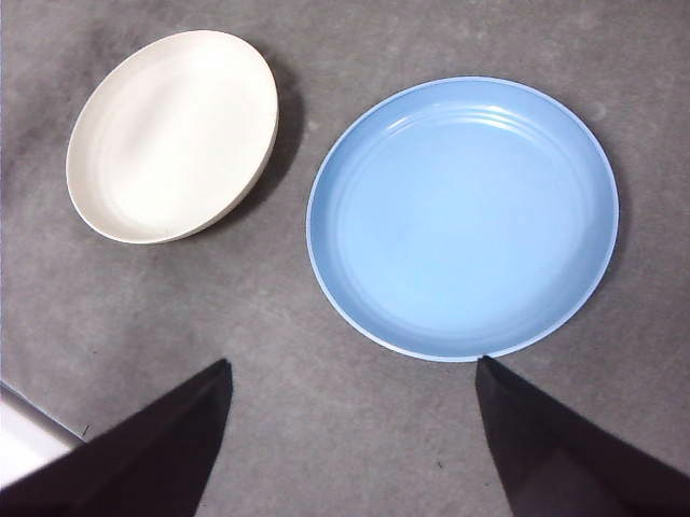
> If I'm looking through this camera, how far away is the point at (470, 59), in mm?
380 millimeters
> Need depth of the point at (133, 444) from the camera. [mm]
82 millimeters
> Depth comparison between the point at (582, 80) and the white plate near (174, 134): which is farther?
the white plate near (174, 134)
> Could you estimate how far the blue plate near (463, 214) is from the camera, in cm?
33.8 centimeters
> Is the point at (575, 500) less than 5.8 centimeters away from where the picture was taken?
no
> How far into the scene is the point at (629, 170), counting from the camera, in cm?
32.1 centimeters
